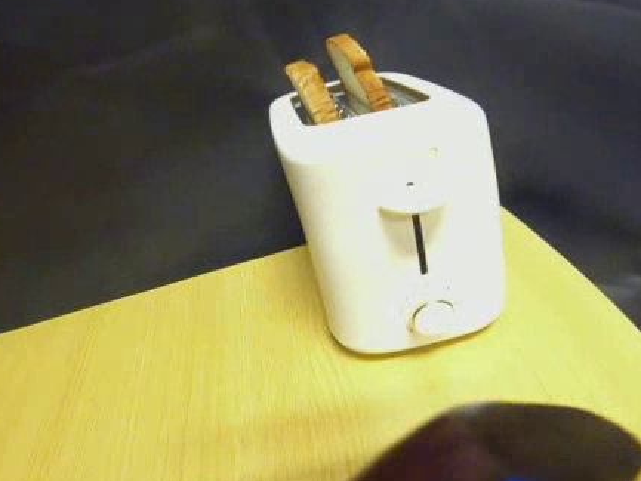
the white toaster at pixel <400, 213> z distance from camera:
24 cm
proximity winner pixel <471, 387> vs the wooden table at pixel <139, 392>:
pixel <471, 387>
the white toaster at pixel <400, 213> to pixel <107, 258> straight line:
30 cm
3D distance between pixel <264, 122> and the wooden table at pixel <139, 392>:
27 cm
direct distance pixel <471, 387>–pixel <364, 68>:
23 cm
